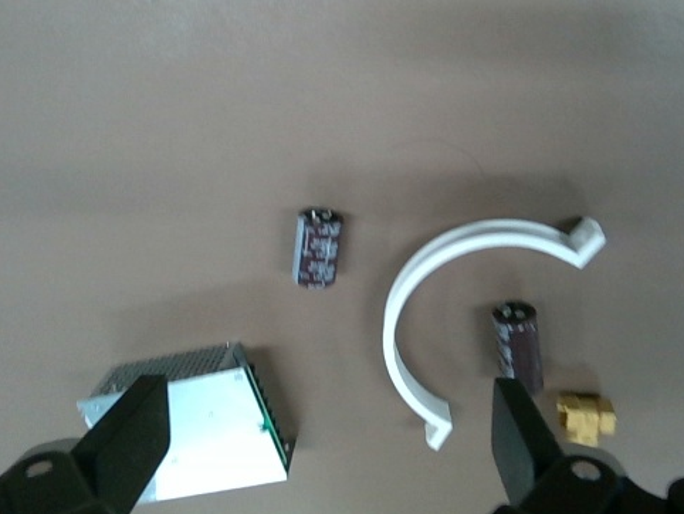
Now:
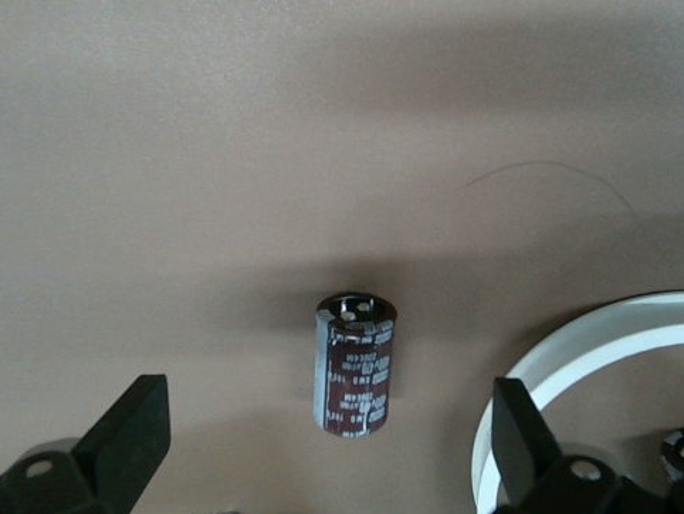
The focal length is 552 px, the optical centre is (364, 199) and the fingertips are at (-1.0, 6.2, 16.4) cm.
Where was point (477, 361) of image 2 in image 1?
[390, 254]
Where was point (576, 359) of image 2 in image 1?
[441, 250]
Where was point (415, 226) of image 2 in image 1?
[358, 171]
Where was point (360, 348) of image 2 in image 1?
[321, 236]
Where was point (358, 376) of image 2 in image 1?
[319, 252]
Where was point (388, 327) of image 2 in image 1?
[338, 226]
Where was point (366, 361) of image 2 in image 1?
[324, 244]
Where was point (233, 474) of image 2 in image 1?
[239, 318]
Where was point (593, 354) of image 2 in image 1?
[451, 247]
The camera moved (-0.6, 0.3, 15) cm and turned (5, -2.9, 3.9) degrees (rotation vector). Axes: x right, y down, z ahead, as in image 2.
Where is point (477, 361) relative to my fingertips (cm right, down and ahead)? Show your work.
Match in image 1: (390, 254)
Lens distortion: small
With the camera's turn undone = (390, 254) rotated by (-5, 2.9, -3.9) degrees = (424, 301)
Shift in y = 301 − 361 = -60 px
Pixels from centre = 301 − 199 = 102 px
Depth = (focal length × move down − pixels from centre × move ahead) / shift = (552 × 0.3 − 102 × 15) / (-60) = (165.6 − 1530) / (-60) = -1364.4 / (-60) = 22.7 cm
Right of the camera = (x − centre x) × depth / focal length = (477 − 364) × 22.7 / 552 = 4.6 cm
Down from the camera = (y − centre y) × depth / focal length = (361 − 199) × 22.7 / 552 = 6.7 cm
Offset = (right, down, depth) − fingertips = (4.6, 6.7, 22.7) − (-1.0, 6.2, 16.4) = (5.6, 0.5, 6.3) cm
Would the fingertips close on that exact spot? no
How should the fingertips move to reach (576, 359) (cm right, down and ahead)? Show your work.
Match in image 1: (441, 250)
Lens distortion: small
With the camera's turn undone = (441, 250) rotated by (-5, 2.9, -3.9) degrees = (476, 293)
Shift in x = 476 − 576 = -100 px
Pixels from centre = 476 − 364 = 112 px
Depth = (focal length × move right − pixels from centre × move ahead) / shift = (552 × (-0.6) − 112 × 15) / (-100) = (-331.2 − 1680) / (-100) = -2011.2 / (-100) = 20.1 cm
Right of the camera = (x − centre x) × depth / focal length = (576 − 364) × 20.1 / 552 = 7.7 cm
Down from the camera = (y − centre y) × depth / focal length = (359 − 199) × 20.1 / 552 = 5.8 cm
Offset = (right, down, depth) − fingertips = (7.7, 5.8, 20.1) − (-1.0, 6.2, 16.4) = (8.7, -0.4, 3.7) cm
Would the fingertips close on that exact spot? no
